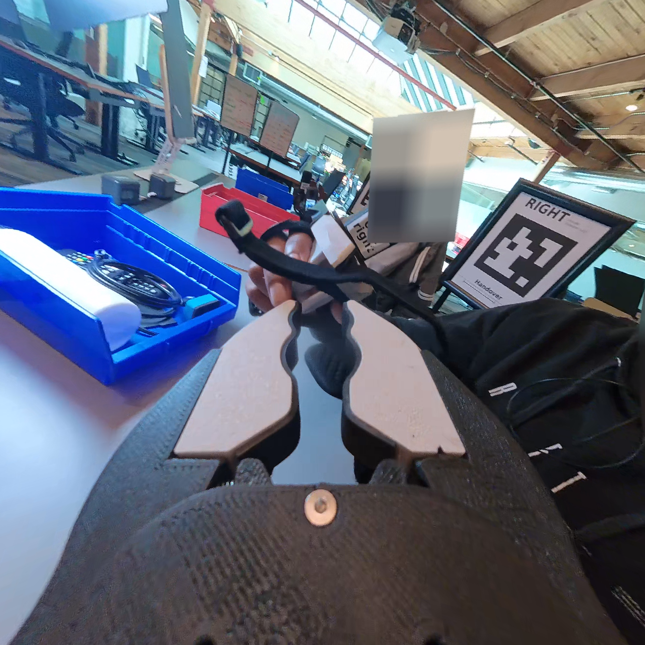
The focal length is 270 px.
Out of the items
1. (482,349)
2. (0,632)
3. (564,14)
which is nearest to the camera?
(0,632)

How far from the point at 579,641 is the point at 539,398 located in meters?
0.38

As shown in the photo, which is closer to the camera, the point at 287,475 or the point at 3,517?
the point at 3,517

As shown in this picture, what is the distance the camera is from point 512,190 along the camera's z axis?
67.6cm

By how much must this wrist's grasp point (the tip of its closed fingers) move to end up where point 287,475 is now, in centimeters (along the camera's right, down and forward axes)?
(-3.9, 18.3, 16.4)

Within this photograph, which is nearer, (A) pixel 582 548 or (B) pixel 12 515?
(B) pixel 12 515

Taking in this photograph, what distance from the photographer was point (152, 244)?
460 millimetres

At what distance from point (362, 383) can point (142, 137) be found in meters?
6.00

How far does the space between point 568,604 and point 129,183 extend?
0.90 m

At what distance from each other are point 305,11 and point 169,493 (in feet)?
23.47

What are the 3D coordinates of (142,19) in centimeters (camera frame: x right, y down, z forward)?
(-290.2, -489.1, 436.5)

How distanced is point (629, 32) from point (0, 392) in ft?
17.43

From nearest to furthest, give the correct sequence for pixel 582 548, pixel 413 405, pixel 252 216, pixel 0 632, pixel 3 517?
pixel 413 405 < pixel 0 632 < pixel 3 517 < pixel 582 548 < pixel 252 216

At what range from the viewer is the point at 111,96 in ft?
8.21

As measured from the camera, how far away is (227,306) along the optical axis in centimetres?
42.9

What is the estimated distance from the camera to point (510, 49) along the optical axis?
12.411 feet

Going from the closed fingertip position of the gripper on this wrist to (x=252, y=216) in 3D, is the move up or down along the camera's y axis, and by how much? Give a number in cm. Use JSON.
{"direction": "up", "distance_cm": 28.7}

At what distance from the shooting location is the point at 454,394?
7.8 cm

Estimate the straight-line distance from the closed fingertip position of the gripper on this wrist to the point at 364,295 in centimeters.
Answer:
4.9

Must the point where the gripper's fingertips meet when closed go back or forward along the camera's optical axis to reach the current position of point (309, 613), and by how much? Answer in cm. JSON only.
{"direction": "back", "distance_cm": 10.6}

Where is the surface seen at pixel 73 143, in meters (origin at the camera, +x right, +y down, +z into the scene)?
(-2.725, -1.957, 2.960)

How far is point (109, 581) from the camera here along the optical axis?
0.04 meters

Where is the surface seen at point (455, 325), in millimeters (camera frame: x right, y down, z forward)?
(215, 5, 437)

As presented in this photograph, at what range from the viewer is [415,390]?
3.11 inches

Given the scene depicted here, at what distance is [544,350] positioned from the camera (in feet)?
1.17

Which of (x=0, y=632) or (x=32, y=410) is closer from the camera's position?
(x=0, y=632)

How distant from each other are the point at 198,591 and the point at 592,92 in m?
5.99
